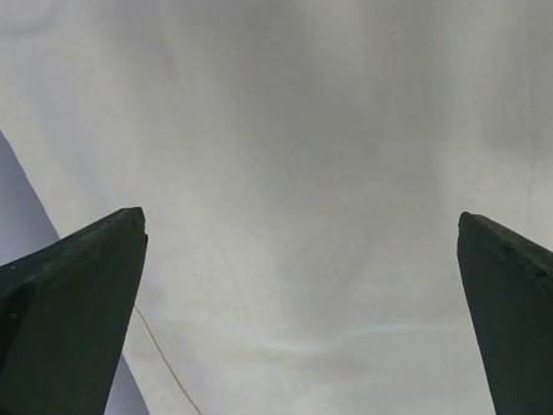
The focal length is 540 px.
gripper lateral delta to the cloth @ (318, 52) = 6 mm to the right.
